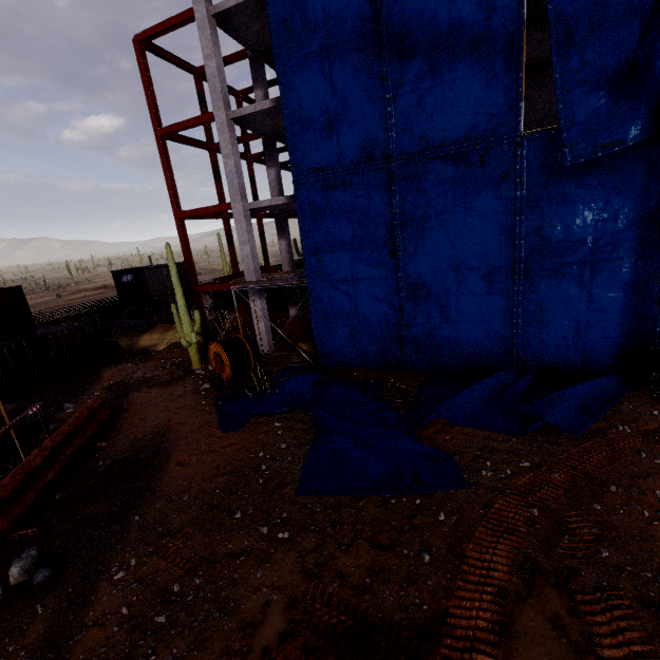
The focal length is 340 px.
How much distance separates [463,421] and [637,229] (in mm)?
7815

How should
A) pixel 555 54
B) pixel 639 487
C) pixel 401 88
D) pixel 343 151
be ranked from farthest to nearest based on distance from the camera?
1. pixel 343 151
2. pixel 401 88
3. pixel 555 54
4. pixel 639 487

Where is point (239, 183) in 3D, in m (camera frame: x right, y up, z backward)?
(-4.38, 7.08, -16.28)

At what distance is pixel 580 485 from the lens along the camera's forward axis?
7.25m

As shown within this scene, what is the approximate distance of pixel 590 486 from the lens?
23.6ft

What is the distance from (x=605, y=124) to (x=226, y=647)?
14639 mm

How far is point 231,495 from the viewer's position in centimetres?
836

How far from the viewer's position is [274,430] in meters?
10.9

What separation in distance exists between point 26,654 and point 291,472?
17.5 feet

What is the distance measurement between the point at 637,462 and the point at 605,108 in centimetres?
928

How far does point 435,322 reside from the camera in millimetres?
13046

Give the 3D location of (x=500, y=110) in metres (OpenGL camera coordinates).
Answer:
(5.26, 6.81, -10.40)

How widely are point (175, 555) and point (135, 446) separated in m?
5.33

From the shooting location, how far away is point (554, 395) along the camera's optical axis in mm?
10193

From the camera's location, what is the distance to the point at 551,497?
7.00 metres

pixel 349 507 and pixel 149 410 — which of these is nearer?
pixel 349 507

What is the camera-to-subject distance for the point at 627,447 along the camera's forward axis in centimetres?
815

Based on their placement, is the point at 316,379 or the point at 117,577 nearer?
the point at 117,577

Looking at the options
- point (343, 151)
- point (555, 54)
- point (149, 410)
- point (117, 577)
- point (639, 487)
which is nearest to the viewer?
point (117, 577)

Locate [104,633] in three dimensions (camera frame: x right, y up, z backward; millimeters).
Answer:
(-3763, -5044, -5679)

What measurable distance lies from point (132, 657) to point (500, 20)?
16.8 meters

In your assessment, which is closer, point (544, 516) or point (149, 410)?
point (544, 516)

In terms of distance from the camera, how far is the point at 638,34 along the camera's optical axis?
8698 mm
